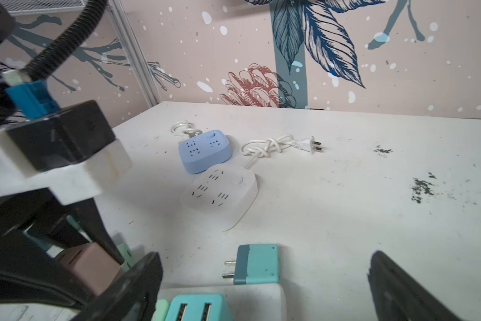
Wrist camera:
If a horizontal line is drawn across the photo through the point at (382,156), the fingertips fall below it.
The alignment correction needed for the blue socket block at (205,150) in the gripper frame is 115 mm to the left and 114 mm down.
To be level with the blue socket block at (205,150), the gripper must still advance 302 mm.
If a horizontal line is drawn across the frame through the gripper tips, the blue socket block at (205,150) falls above it.
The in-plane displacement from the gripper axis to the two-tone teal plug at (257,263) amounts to 7 mm to the left and 117 mm down.
